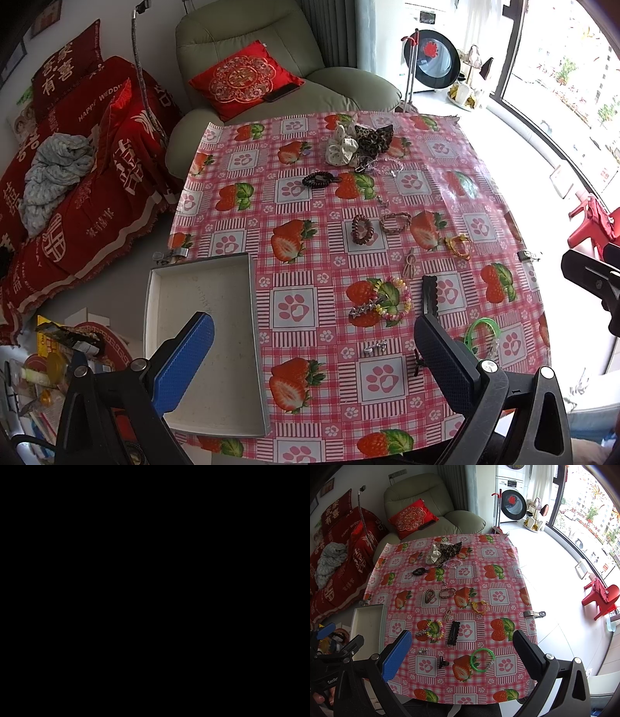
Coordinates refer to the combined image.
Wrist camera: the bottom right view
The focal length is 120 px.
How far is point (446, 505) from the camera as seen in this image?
1.043 m

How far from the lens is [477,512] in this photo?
102.3 centimetres

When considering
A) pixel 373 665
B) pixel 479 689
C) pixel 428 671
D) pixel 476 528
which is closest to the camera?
pixel 373 665

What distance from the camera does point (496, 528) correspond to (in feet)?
4.255

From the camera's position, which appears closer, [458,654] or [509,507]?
[458,654]

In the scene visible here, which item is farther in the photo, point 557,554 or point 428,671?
point 557,554

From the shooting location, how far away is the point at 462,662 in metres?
0.328

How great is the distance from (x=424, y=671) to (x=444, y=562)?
44.6 centimetres

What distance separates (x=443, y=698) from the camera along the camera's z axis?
27.0cm

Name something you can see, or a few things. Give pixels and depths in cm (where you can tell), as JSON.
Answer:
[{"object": "leopard scrunchie", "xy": [450, 548], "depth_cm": 52.2}, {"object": "white scrunchie", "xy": [433, 557], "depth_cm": 50.8}, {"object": "green ring bracelet", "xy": [482, 660]}, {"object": "braided bracelet", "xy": [447, 592]}, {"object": "brown coil hair tie", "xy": [428, 596]}, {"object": "bead bracelet", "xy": [435, 629]}]

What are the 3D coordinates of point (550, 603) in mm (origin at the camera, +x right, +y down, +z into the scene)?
(928, 62, 1002)

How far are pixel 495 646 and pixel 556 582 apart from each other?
1.345m

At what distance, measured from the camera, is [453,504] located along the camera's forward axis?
1.086m

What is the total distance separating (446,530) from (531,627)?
848 mm

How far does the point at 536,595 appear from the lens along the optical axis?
41.69 inches

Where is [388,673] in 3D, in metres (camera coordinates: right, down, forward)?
(-0.054, 0.055, 0.061)

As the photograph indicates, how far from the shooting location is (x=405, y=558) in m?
0.575

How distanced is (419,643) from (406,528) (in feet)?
3.283
